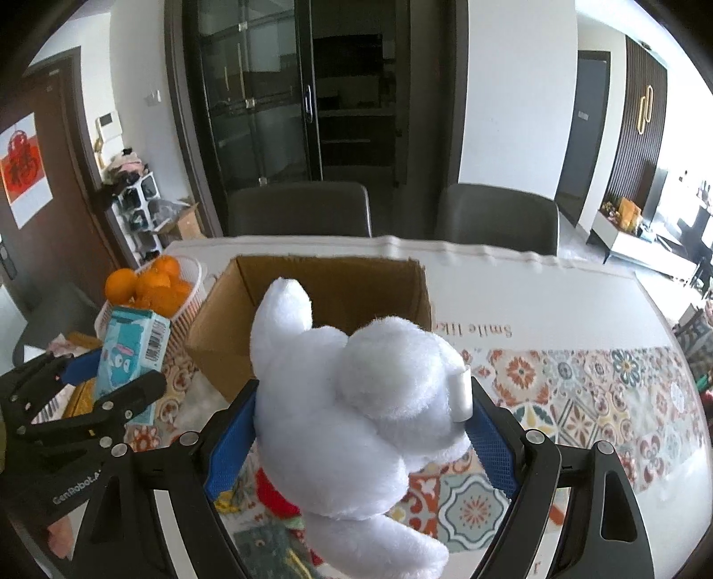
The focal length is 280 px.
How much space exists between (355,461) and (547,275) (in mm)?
626

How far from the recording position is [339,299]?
0.352 m

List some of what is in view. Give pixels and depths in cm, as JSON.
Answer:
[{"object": "white plush toy", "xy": [352, 410], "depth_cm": 8.6}, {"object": "box", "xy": [214, 339], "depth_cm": 28.1}, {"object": "tissue pack", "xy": [134, 356], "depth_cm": 11.7}]

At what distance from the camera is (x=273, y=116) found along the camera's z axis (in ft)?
3.818

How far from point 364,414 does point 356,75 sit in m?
3.456

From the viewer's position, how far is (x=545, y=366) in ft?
1.188

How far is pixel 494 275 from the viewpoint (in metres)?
0.518

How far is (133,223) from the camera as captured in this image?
131.0cm

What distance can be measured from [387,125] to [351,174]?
0.718 meters

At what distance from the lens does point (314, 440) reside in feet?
0.259

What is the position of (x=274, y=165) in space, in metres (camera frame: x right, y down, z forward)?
(-0.496, -0.814, 1.382)

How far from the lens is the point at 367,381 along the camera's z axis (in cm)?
8.2

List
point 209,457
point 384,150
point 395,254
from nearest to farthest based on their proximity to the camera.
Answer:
point 209,457 → point 395,254 → point 384,150

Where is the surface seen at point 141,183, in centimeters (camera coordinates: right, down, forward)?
(-138.3, -77.8, 118.7)

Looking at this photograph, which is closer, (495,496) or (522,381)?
(495,496)

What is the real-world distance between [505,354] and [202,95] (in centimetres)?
183.8

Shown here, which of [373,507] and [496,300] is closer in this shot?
[373,507]

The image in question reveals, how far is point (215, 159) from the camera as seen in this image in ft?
4.387
